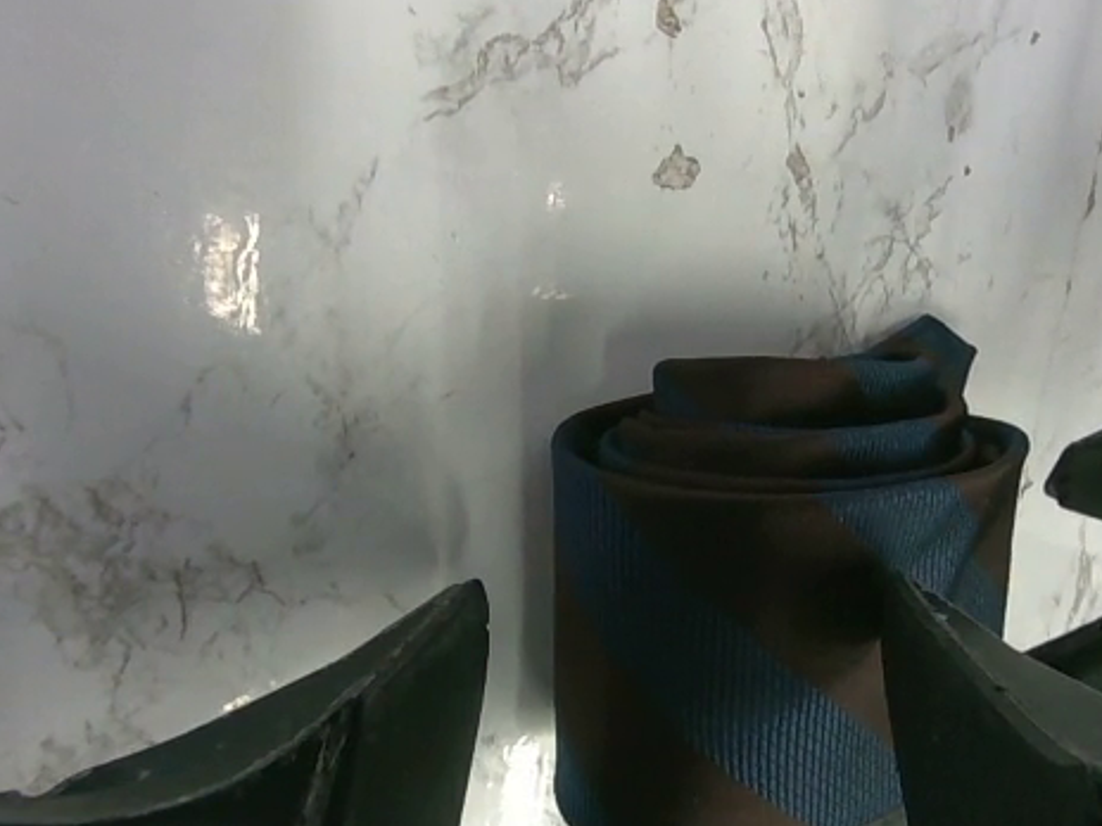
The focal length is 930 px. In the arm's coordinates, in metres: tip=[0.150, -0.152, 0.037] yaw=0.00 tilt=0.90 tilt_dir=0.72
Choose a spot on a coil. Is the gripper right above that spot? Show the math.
Coil: at (775, 623)
Going straight down, the gripper lands at: (682, 599)
Gap right in the image ≈ 0.004 m
Gap up in the image ≈ -0.001 m
Image right, in the arm's axes = (cos(yaw), sin(yaw)) = (cos(0.00), sin(0.00)) = (1.000, 0.000)
Image up, in the arm's axes = (-sin(yaw), cos(yaw)) = (0.000, 1.000)
Move = gap right × image right + gap up × image up = 0.004 × (1.000, 0.000) + (-0.001) × (0.000, 1.000) = (0.004, -0.001) m
New position = tip + move = (0.150, -0.152) + (0.004, -0.001) = (0.154, -0.153) m
Distance to move = √(0.004² + (-0.001)²) = 0.004 m
Lined up (within 0.02 m)? 0.004 < 0.02, so yes
